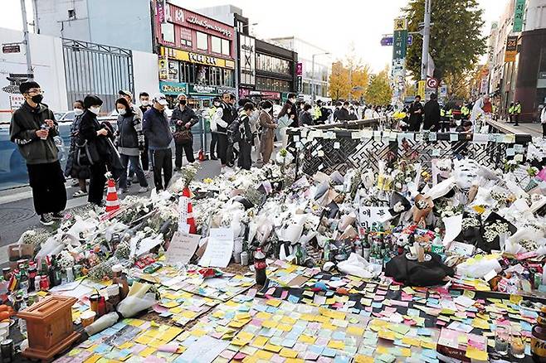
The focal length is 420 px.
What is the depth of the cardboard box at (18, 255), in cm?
434.0
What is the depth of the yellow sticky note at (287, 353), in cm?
293.2
